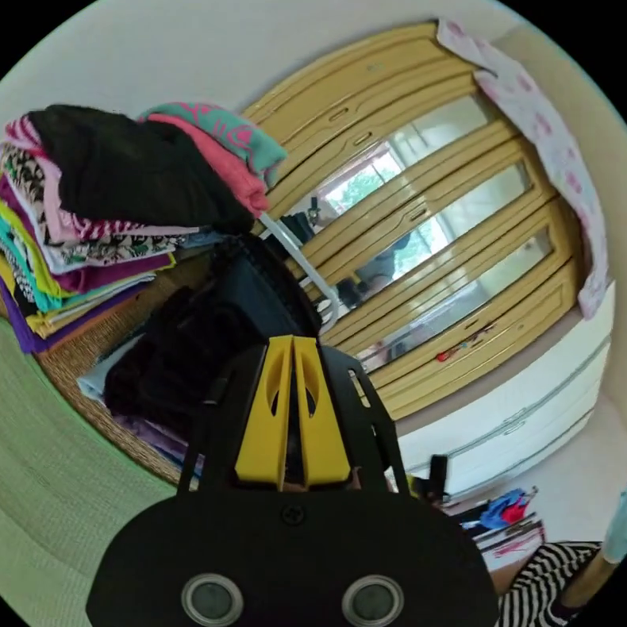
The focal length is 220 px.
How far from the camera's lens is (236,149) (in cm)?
48.9

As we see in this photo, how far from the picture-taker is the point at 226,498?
0.136 feet

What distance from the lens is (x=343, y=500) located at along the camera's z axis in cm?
4.4

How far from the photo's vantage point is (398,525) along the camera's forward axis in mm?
37

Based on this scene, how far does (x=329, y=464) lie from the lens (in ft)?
0.197

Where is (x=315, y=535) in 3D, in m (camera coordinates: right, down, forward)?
(0.002, 0.051, 0.035)

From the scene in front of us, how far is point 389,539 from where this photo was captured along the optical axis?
0.034 m

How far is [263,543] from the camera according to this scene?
3.2cm

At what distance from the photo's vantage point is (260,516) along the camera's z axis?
0.126 feet

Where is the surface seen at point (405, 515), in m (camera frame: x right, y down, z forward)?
(0.026, 0.050, 0.039)

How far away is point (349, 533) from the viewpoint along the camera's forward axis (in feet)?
0.117

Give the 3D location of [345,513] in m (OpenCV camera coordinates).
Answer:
(0.009, 0.048, 0.040)
